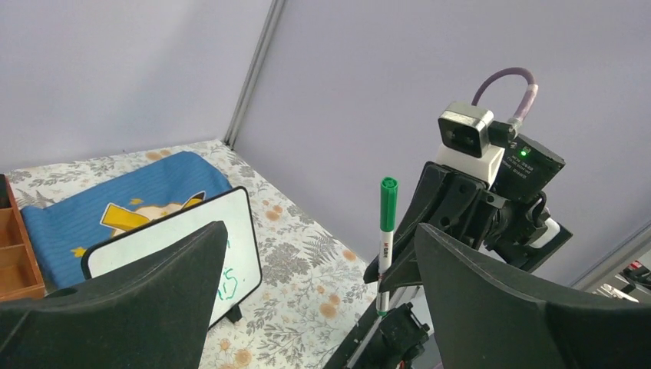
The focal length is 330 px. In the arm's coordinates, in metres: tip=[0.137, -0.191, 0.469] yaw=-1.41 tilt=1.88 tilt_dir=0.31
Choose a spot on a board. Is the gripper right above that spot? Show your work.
Board: pixel (168, 234)
Going straight down, the gripper lands: below the image
Gap right in the image ≈ -0.120 m
Gap up in the image ≈ 0.255 m
Image right, in the arm's axes = (cos(yaw), sin(yaw)) = (cos(-1.41), sin(-1.41)) = (0.160, -0.987)
Image up, in the arm's axes = (-sin(yaw), cos(yaw)) = (0.987, 0.160)
Move = gap right * image right + gap up * image up = -0.120 * (0.160, -0.987) + 0.255 * (0.987, 0.160) = (0.232, 0.159) m
New position = tip + move = (0.137, -0.191) + (0.232, 0.159) = (0.369, -0.032) m
Distance to move = sqrt(0.232^2 + 0.159^2) = 0.281 m
Lined up (within 0.02 m)? 0.281 >= 0.02, so no
